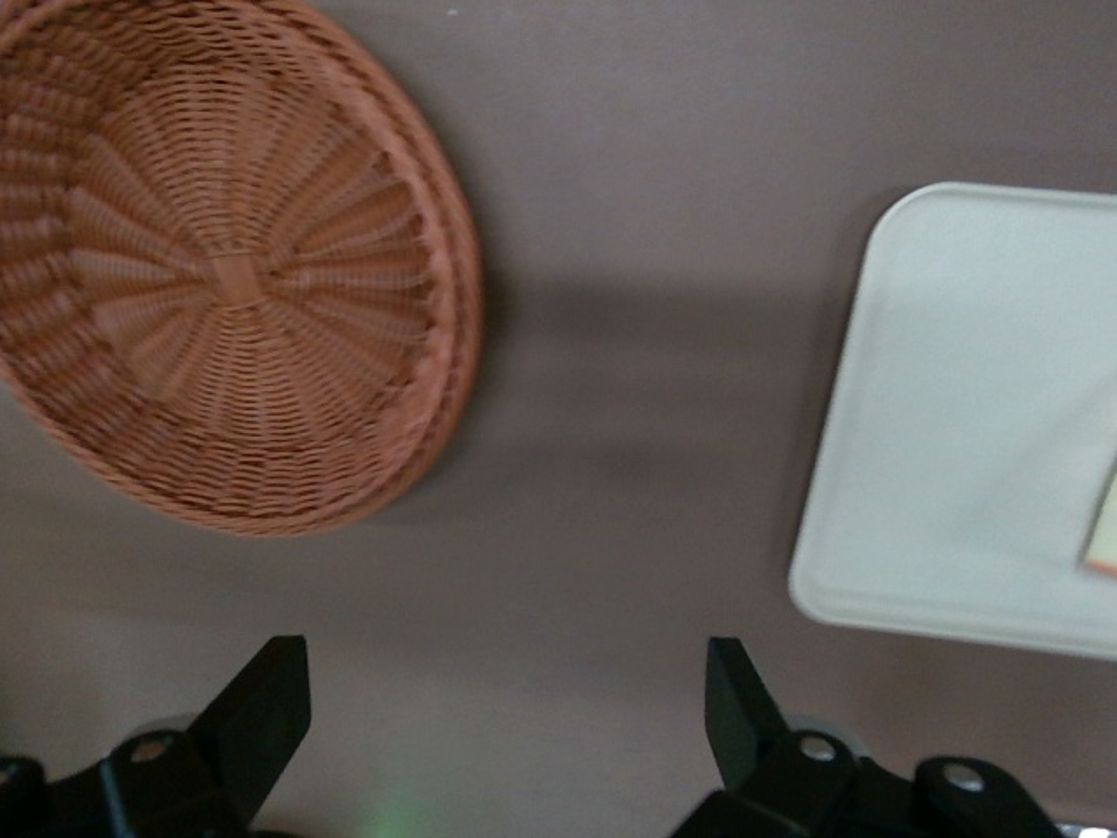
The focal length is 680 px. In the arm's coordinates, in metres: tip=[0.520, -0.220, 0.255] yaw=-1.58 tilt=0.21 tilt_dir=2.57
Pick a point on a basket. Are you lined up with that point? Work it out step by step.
Basket: pixel (241, 274)
Going straight down, the gripper lands at: (589, 371)
Offset right in the image ~ -0.199 m
Offset up in the image ~ 0.058 m
Image right, in the arm's axes = (cos(yaw), sin(yaw)) = (cos(-1.58), sin(-1.58)) = (-0.009, -1.000)
Image up, in the arm's axes = (-sin(yaw), cos(yaw)) = (1.000, -0.009)
Move = offset right * image right + offset up * image up = -0.199 * (-0.009, -1.000) + 0.058 * (1.000, -0.009) = (0.060, 0.198) m
Goal = tip + move = (0.520, -0.220) + (0.060, 0.198) = (0.580, -0.022) m
Length of the move = sqrt(0.060**2 + 0.198**2) = 0.207 m
Lined up (within 0.02 m)? 0.207 >= 0.02, so no
